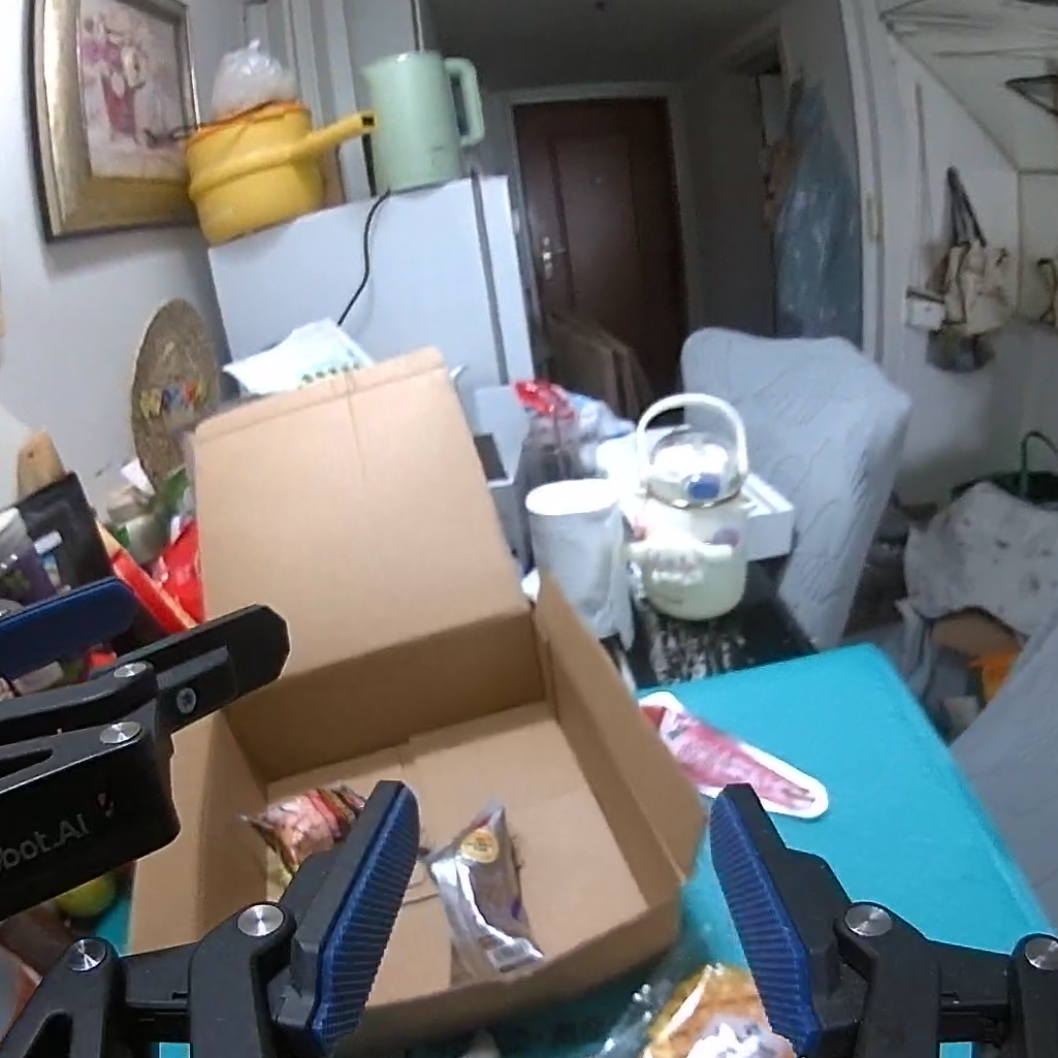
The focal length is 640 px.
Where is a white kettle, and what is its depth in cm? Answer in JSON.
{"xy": [690, 551], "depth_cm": 50.3}
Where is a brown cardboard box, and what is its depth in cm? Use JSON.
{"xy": [346, 505], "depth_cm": 44.1}
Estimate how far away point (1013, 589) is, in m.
1.279
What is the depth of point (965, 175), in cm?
128.4
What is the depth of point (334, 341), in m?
0.735
